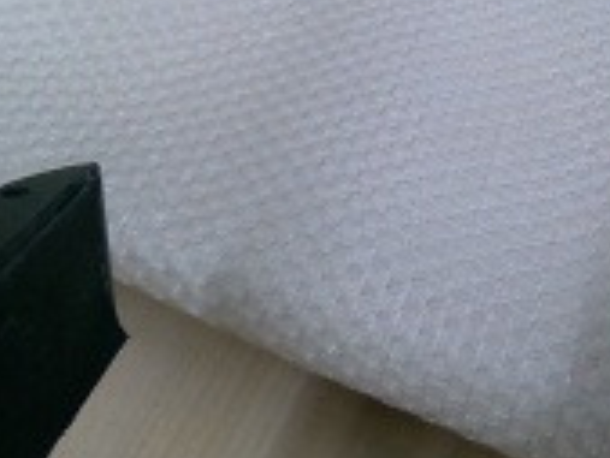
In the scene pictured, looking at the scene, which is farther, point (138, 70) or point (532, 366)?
point (138, 70)

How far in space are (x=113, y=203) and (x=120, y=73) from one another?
26 mm

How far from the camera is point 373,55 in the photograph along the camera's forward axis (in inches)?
5.81

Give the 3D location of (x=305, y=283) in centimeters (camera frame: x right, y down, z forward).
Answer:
(0.0, 0.9, 13.0)

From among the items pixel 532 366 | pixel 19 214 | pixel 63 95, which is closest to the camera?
pixel 19 214

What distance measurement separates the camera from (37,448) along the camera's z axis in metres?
0.084

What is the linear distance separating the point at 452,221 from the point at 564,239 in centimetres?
2.0

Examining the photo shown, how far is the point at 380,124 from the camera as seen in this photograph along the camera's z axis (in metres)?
0.141

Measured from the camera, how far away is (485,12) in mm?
151

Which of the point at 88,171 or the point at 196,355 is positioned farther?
the point at 196,355

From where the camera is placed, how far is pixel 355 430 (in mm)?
153

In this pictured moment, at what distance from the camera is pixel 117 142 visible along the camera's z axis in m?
0.142

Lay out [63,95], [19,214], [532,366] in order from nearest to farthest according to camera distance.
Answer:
[19,214], [532,366], [63,95]

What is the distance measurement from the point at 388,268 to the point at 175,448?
0.056 meters

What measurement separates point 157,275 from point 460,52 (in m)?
0.069

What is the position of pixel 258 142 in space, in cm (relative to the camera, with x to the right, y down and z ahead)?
(-0.8, -1.5, 14.1)

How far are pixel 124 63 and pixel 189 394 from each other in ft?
0.210

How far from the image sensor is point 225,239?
134 mm

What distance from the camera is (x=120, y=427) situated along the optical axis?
0.153 m

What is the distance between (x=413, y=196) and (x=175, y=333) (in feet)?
0.184

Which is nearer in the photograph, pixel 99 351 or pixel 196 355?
pixel 99 351

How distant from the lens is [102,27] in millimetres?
151

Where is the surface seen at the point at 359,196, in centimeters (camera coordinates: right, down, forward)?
(1.0, -0.6, 13.6)
